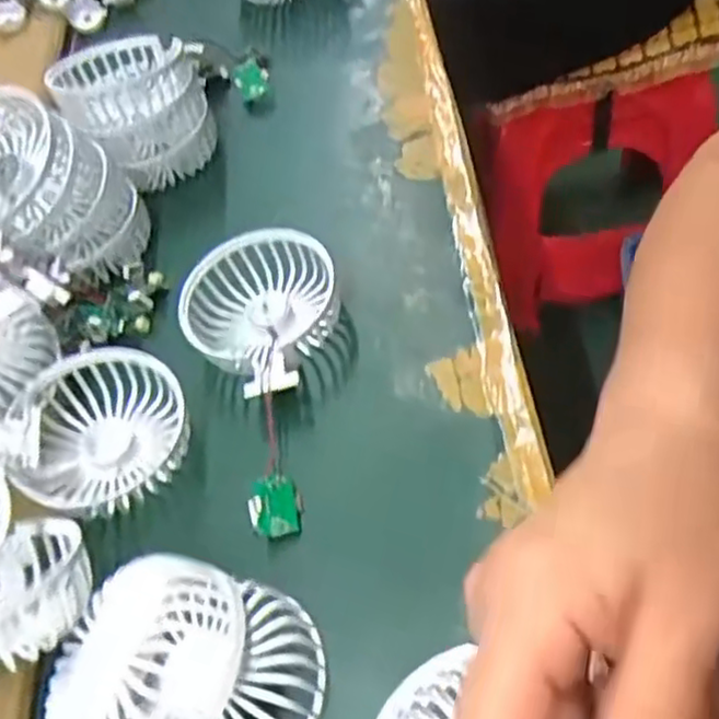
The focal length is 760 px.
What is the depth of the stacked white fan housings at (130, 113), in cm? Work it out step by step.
Edge pixels: (106, 40), (175, 184)
True size ~ 11.2 cm
Size in pixels = sqrt((175 - 106)**2 + (184 - 40)**2) = 160 px
Distance from the camera = focal length * true size / size in pixels = 760 * 11.2 / 160 = 53.2 cm
